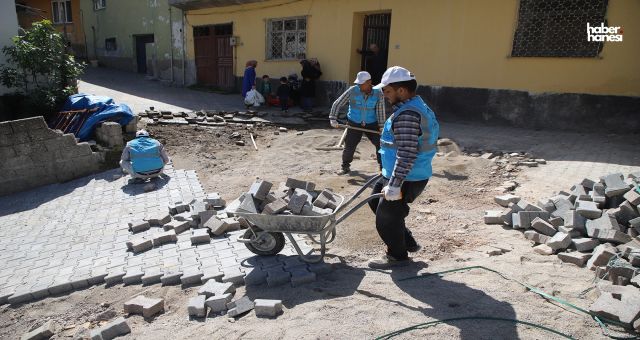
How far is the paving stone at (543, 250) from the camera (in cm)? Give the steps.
Edge pixels: (533, 249), (553, 249)
Physical size ≈ 19.3 cm
Apparent size = 553 − 533 = 20 px
Focal length ≈ 420 px
Distance from the camera = focal length × physical size ÷ apparent size = 420 × 19.3 ÷ 20 = 405.3 cm
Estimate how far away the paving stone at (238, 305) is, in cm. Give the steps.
Edge pixels: (226, 313), (253, 301)
Physical size ≈ 23.5 cm
Apparent size = √((253 − 226)² + (313 − 301)²) = 30 px
Distance from the camera = focal length × physical size ÷ apparent size = 420 × 23.5 ÷ 30 = 329.0 cm
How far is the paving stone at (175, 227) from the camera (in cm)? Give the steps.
Edge pixels: (163, 226), (190, 227)
Physical size ≈ 32.9 cm
Apparent size = √((190 − 163)² + (227 − 226)²) = 27 px
Distance from the camera = focal length × physical size ÷ apparent size = 420 × 32.9 ÷ 27 = 511.8 cm
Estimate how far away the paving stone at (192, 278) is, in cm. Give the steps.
Edge pixels: (180, 277), (202, 277)
Physical size ≈ 20.0 cm
Apparent size = 202 − 180 = 22 px
Distance from the camera = focal length × physical size ÷ apparent size = 420 × 20.0 ÷ 22 = 381.8 cm
